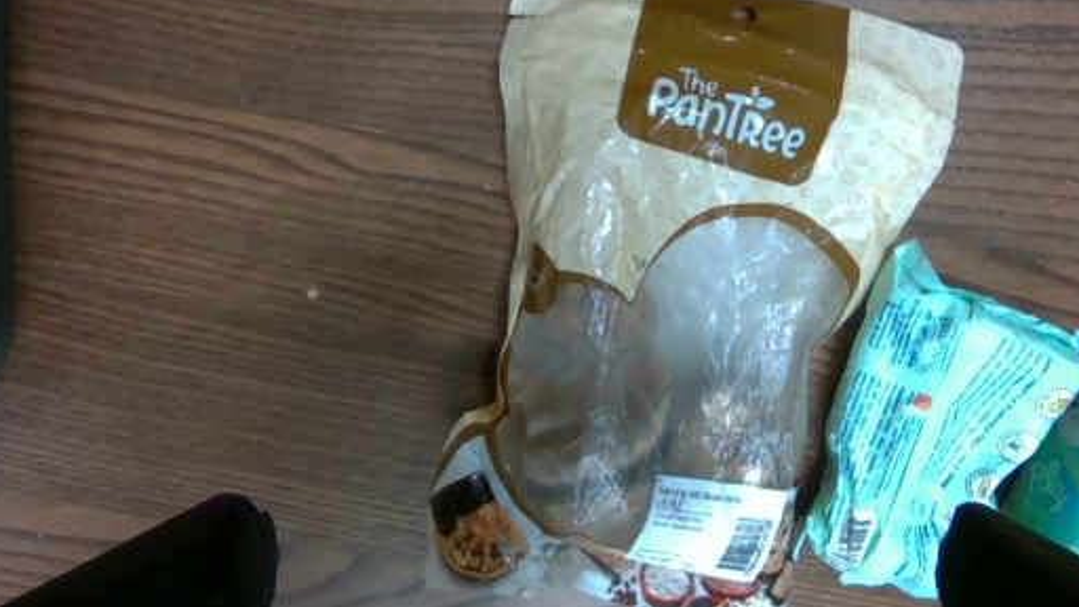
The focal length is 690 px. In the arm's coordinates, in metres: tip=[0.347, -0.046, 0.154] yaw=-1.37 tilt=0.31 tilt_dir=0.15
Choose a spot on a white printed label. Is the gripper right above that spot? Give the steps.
White printed label: at (713, 521)
Spot straight below the gripper: (588, 345)
Error right in the image ≈ 0.042 m
Error up in the image ≈ -0.061 m
Image right, in the arm's axes = (cos(yaw), sin(yaw)) = (cos(-1.37), sin(-1.37)) = (0.199, -0.980)
Image up, in the arm's axes = (-sin(yaw), cos(yaw)) = (0.980, 0.199)
Move = error right × image right + error up × image up = 0.042 × (0.199, -0.980) + (-0.061) × (0.980, 0.199) = (-0.051, -0.053) m
Goal = tip + move = (0.347, -0.046) + (-0.051, -0.053) = (0.296, -0.099) m
Length of the move = √((-0.051)² + (-0.053)²) = 0.074 m
Lined up (within 0.02 m)? 0.074 ≥ 0.02, so no
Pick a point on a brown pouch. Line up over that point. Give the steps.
Brown pouch: at (732, 121)
Spot straight below the gripper: (588, 345)
Error right in the image ≈ 0.045 m
Error up in the image ≈ 0.070 m
Image right, in the arm's axes = (cos(yaw), sin(yaw)) = (cos(-1.37), sin(-1.37)) = (0.199, -0.980)
Image up, in the arm's axes = (-sin(yaw), cos(yaw)) = (0.980, 0.199)
Move = error right × image right + error up × image up = 0.045 × (0.199, -0.980) + 0.070 × (0.980, 0.199) = (0.078, -0.030) m
Goal = tip + move = (0.347, -0.046) + (0.078, -0.030) = (0.425, -0.076) m
Length of the move = √(0.078² + (-0.030)²) = 0.084 m
Lined up before moving (within 0.02 m)? 0.084 ≥ 0.02, so no
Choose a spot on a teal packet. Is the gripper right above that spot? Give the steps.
Teal packet: at (966, 374)
Spot straight below the gripper: (588, 345)
Error right in the image ≈ 0.125 m
Error up in the image ≈ -0.010 m
Image right, in the arm's axes = (cos(yaw), sin(yaw)) = (cos(-1.37), sin(-1.37)) = (0.199, -0.980)
Image up, in the arm's axes = (-sin(yaw), cos(yaw)) = (0.980, 0.199)
Move = error right × image right + error up × image up = 0.125 × (0.199, -0.980) + (-0.010) × (0.980, 0.199) = (0.015, -0.124) m
Goal = tip + move = (0.347, -0.046) + (0.015, -0.124) = (0.362, -0.170) m
Length of the move = √(0.015² + (-0.124)²) = 0.125 m
Lined up (within 0.02 m)? 0.125 ≥ 0.02, so no
